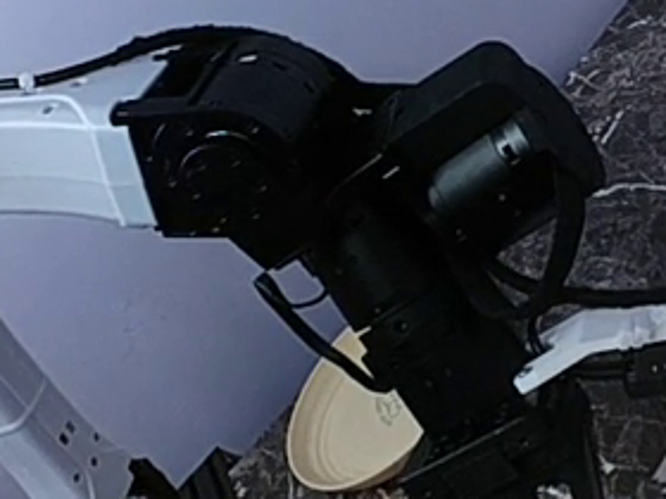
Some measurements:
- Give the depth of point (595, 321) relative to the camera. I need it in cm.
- Along the camera's viewing axis, point (595, 321) is 31.4 centimetres out.
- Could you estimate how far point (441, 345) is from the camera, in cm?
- Point (441, 345) sits 32.3 centimetres from the camera.
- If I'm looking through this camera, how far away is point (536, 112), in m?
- Relative to the camera, point (536, 112) sits at a depth of 0.280 metres.
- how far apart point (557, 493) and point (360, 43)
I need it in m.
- The estimated distance from point (360, 43) to point (557, 493) is 0.477 metres.
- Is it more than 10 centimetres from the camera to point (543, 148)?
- yes
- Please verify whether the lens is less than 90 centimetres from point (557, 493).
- yes
